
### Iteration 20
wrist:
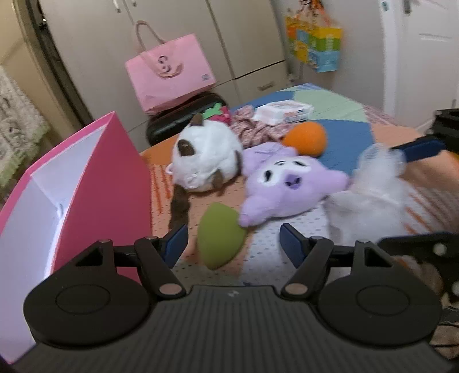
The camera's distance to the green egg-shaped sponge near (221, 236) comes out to 6.2 in.

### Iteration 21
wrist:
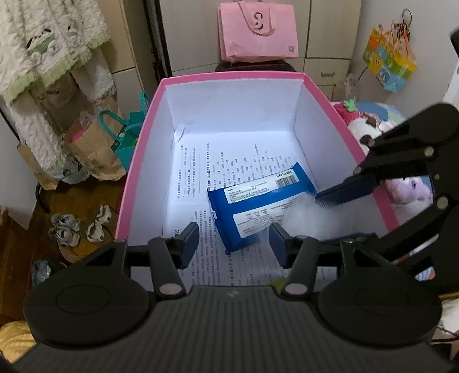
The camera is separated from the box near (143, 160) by 7.1 in.
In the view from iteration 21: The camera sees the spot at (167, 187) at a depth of 10.1 in.
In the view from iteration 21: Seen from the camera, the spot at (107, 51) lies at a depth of 30.4 in.

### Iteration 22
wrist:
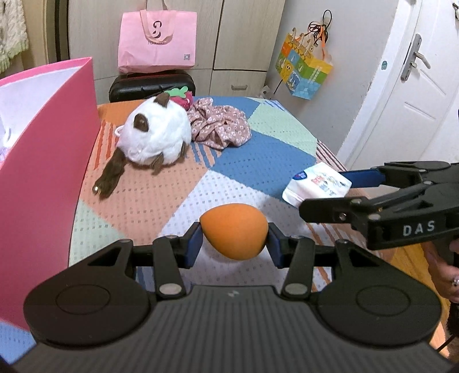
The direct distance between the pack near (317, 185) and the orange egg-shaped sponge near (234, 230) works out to 3.3 in.

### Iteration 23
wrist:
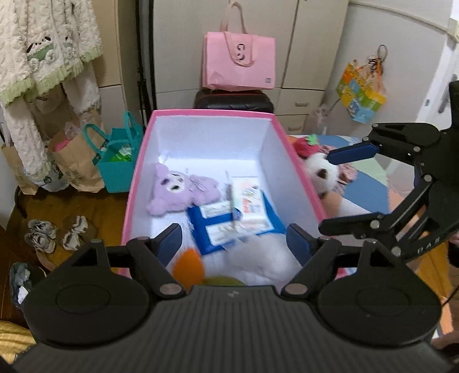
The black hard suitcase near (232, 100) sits 35.0 in from the camera.
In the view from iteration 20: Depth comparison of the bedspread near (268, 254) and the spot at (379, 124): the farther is the spot at (379, 124).
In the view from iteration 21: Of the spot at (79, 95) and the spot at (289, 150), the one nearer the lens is the spot at (289, 150).
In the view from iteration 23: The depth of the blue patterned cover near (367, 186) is 16.2 in.
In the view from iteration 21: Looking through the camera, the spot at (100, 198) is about 40.0 in away.
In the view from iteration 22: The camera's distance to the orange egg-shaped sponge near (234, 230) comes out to 5.0 in.
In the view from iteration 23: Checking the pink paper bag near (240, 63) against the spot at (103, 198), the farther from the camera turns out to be the spot at (103, 198).
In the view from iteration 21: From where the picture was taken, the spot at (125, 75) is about 35.6 in away.
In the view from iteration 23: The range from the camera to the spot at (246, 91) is 37.4 in.
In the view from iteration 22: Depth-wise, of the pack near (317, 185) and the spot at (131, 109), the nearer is the pack near (317, 185).
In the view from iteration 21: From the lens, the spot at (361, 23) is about 31.2 in away.
